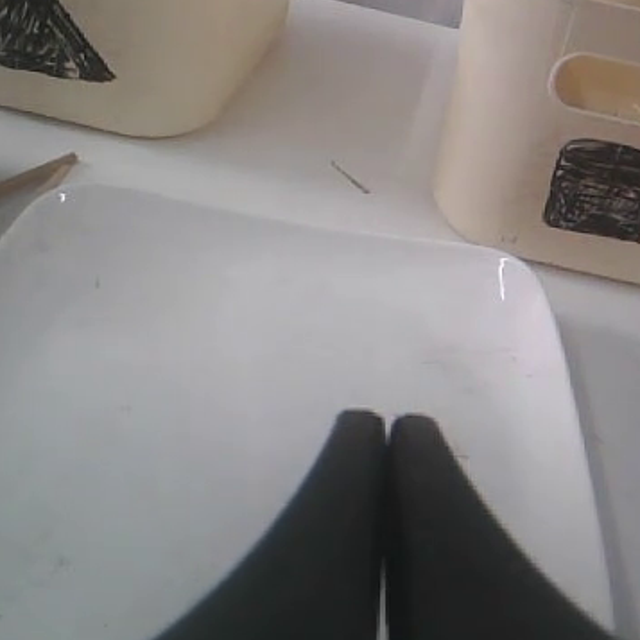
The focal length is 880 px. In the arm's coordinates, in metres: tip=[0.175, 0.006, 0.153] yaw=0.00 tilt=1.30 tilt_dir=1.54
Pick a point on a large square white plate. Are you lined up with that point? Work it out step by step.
Large square white plate: pixel (174, 364)
Where the gripper would land, going straight down: below the image
Error right in the image: about -0.055 m
Error up in the image: about 0.134 m
Image right, in the arm's axes = (cos(yaw), sin(yaw)) = (cos(0.00), sin(0.00)) = (1.000, 0.000)
Image up, in the arm's axes = (-sin(yaw), cos(yaw)) = (0.000, 1.000)
Move = error right * image right + error up * image up = -0.055 * (1.000, 0.000) + 0.134 * (0.000, 1.000) = (-0.055, 0.134) m
Goal = tip + move = (0.175, 0.006) + (-0.055, 0.134) = (0.120, 0.140) m
Length of the move = sqrt((-0.055)^2 + 0.134^2) = 0.145 m
Lined up (within 0.02 m)? 0.145 >= 0.02, so no
